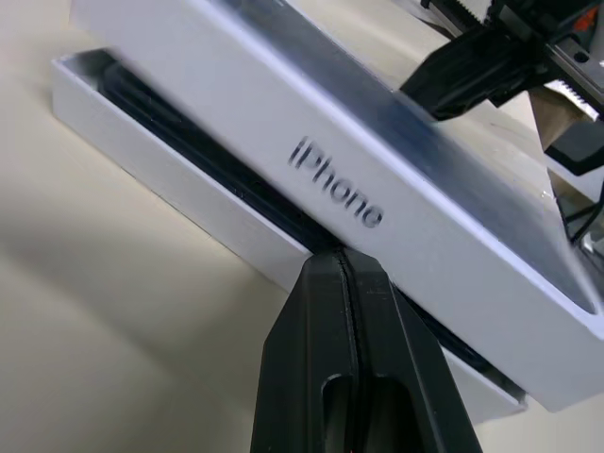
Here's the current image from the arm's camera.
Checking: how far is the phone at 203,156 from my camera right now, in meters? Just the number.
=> 0.103
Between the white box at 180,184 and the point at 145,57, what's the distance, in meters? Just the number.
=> 0.034
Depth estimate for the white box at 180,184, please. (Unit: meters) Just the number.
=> 0.106
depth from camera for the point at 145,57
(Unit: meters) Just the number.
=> 0.089
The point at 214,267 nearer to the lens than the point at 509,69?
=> yes
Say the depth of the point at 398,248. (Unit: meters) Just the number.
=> 0.089
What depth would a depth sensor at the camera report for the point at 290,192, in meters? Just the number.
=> 0.092
